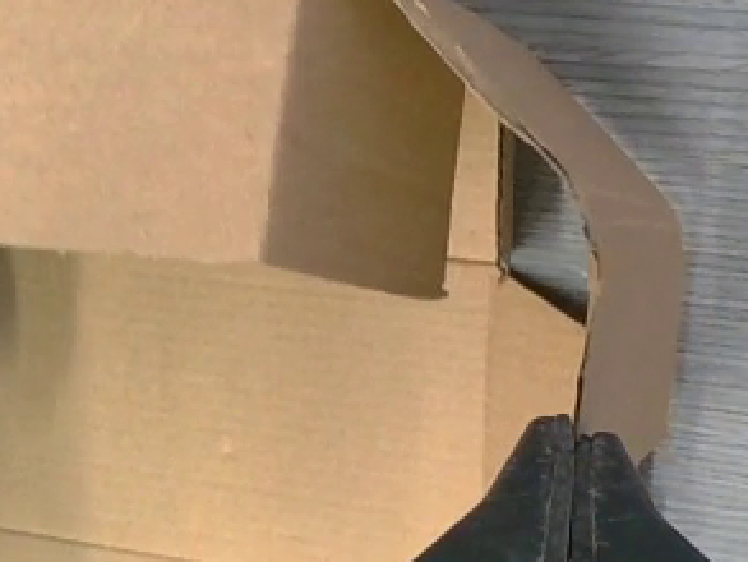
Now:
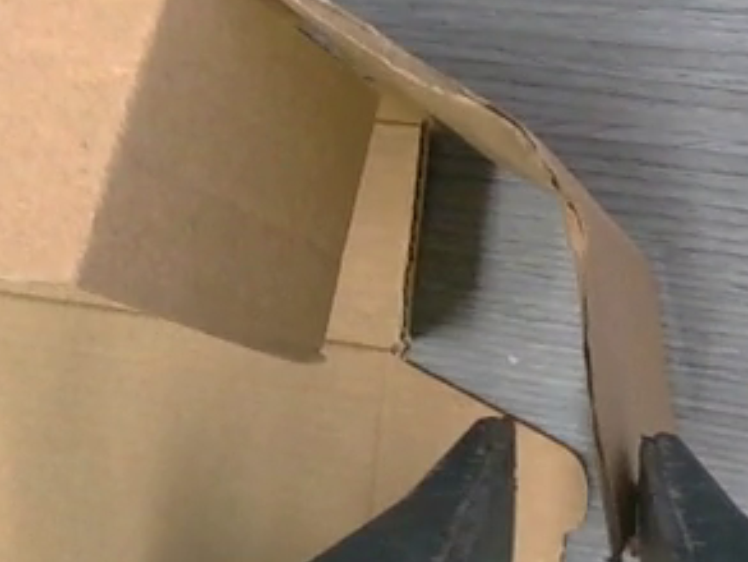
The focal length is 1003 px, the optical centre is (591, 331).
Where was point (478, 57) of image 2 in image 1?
out of view
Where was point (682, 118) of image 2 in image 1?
[732, 43]
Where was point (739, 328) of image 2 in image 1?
out of view
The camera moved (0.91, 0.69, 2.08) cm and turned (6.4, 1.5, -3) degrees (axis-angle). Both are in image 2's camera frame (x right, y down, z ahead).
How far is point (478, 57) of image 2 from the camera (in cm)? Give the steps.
Match in image 1: out of view, so can't triangulate
Depth by eye ≈ 21.2 cm
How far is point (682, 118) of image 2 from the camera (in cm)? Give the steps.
Match in image 1: (732, 43)
Lens distortion: small
Without the rotation = (732, 43) rotated by (-6.4, -1.5, 3) degrees = (714, 169)
Shift in y = 169 - 118 = 51 px
Pixels from centre = 169 - 331 = -162 px
Depth = (focal length · move down - pixels from centre · move ahead) / shift = (1003 · 0.69 - (-162) · 2.08) / 51 = (692.07 - (-336.96)) / 51 = 1029.03 / 51 = 20.2 cm
